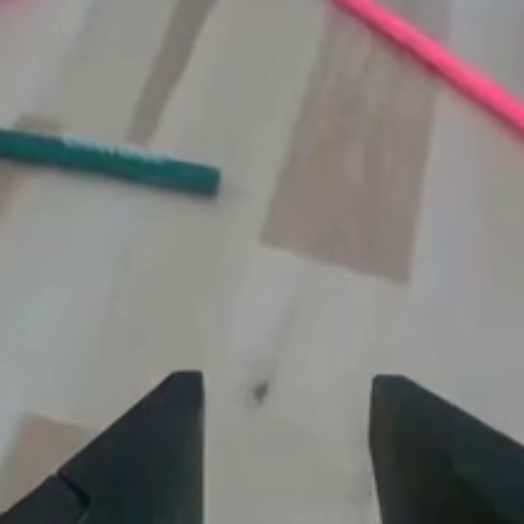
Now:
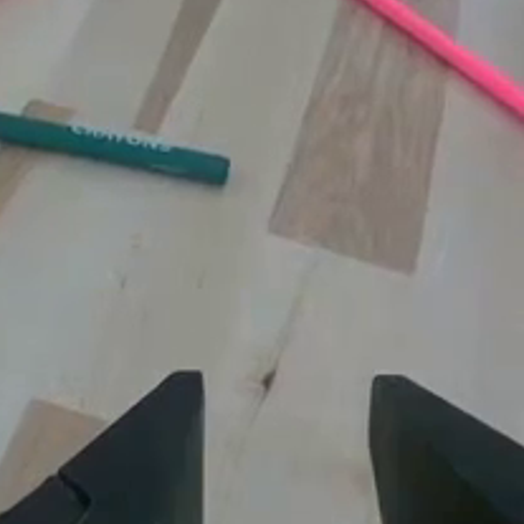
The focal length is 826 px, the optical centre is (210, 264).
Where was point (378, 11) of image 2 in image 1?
[367, 20]
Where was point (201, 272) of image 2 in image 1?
[194, 283]
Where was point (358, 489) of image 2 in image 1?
[353, 498]
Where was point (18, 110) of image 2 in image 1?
[10, 124]
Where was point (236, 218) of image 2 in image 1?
[228, 229]
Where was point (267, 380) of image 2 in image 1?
[260, 390]
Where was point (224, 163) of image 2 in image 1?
[215, 174]
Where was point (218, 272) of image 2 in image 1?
[211, 283]
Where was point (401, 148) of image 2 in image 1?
[392, 156]
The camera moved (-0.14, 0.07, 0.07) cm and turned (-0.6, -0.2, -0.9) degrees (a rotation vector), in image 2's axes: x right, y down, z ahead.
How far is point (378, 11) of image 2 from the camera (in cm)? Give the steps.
In image 1: (367, 20)
Lens distortion: small
Corrected for the turn = (367, 20) rotated by (0.6, 0.2, 0.9) degrees = (374, 13)
Parallax in x = 374 - 378 = -4 px, too small to triangulate
Depth by eye ≈ 32.3 cm
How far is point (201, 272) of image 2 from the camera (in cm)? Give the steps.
In image 1: (194, 283)
Lens distortion: small
Corrected for the turn = (194, 283) rotated by (0.6, 0.2, 0.9) degrees = (197, 274)
Parallax in x = 197 - 201 = -4 px, too small to triangulate
Depth by eye ≈ 23.9 cm
